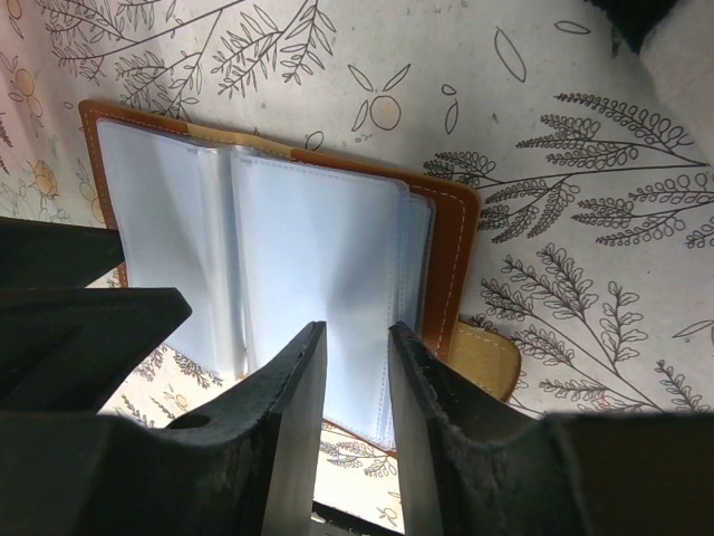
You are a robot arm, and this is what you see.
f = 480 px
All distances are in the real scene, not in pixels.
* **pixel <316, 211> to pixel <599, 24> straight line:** 0.085 m
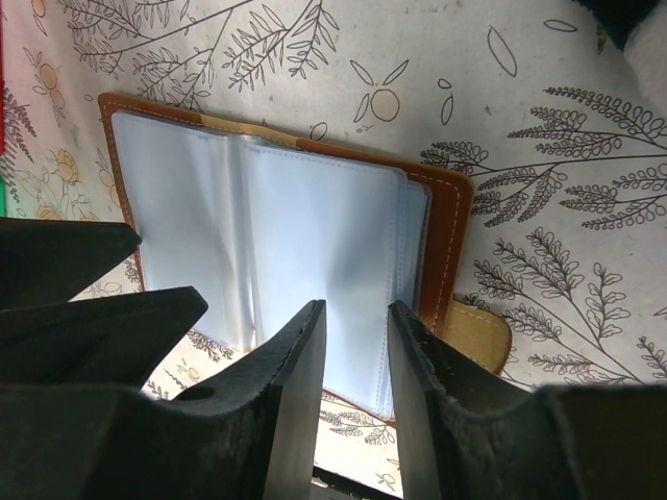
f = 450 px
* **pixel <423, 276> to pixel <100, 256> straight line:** 0.138 m
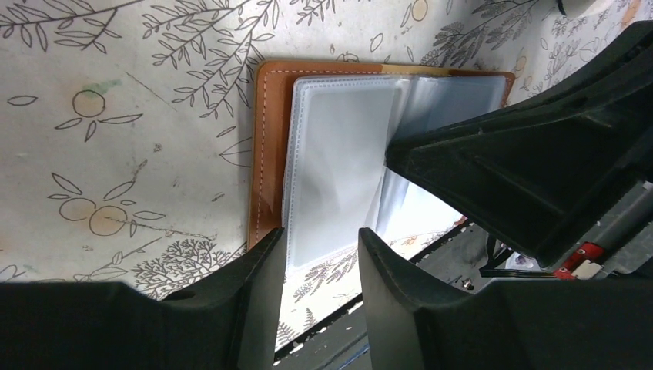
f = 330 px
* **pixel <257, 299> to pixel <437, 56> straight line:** 0.143 m
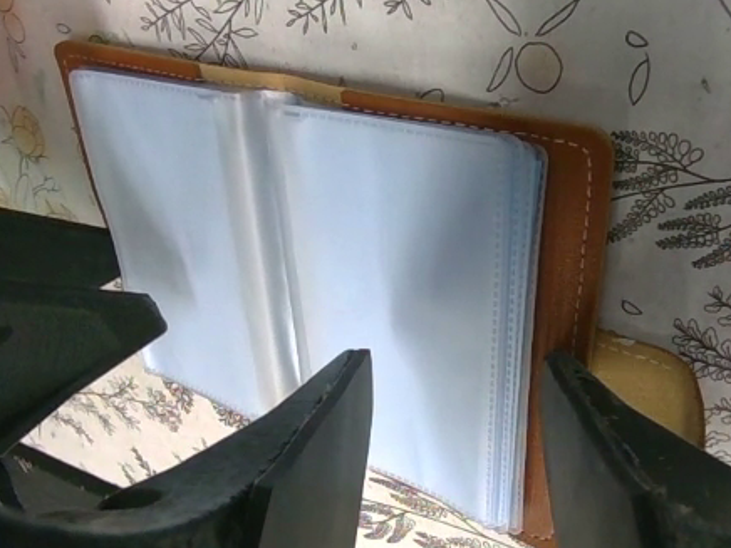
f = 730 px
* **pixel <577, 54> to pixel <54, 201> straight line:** 0.195 m
